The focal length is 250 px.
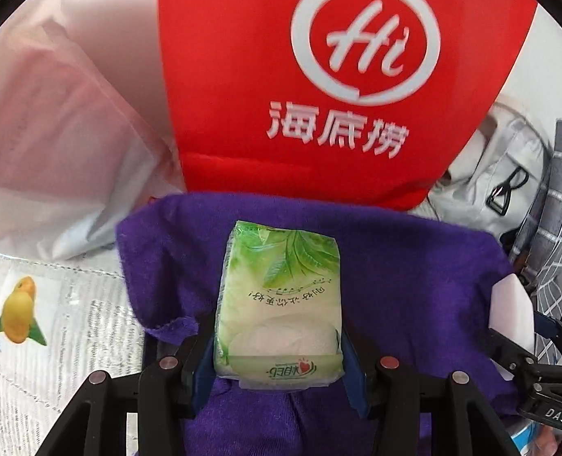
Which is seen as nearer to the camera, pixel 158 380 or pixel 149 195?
pixel 158 380

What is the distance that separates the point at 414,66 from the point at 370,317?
0.176m

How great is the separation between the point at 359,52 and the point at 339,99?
0.034 metres

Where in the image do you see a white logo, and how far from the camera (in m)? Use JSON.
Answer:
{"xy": [341, 91], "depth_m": 0.128}

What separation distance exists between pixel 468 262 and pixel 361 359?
21.5cm

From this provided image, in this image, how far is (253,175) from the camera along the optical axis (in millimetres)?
188

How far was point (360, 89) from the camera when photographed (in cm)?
12.6

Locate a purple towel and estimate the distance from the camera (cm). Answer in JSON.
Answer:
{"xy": [412, 277], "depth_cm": 19.7}

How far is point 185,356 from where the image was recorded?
0.240 feet

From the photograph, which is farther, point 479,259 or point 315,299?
point 479,259

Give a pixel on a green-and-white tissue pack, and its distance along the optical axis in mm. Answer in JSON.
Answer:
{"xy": [280, 302], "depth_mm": 99}

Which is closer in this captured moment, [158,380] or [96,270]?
[158,380]

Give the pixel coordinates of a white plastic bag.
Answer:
(49, 139)

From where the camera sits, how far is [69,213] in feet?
0.396

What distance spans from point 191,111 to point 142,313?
12.6 cm

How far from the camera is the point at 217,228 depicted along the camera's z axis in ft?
0.553

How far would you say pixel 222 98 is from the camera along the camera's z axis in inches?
5.29

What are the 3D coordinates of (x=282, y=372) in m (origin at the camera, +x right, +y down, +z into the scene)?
(0.000, 0.053, 0.081)

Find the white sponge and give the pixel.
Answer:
[512, 310]

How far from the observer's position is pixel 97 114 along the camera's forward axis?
11.3 centimetres

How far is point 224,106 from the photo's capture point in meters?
0.139

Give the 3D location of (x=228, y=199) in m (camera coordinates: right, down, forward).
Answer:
(-0.037, -0.021, 0.173)
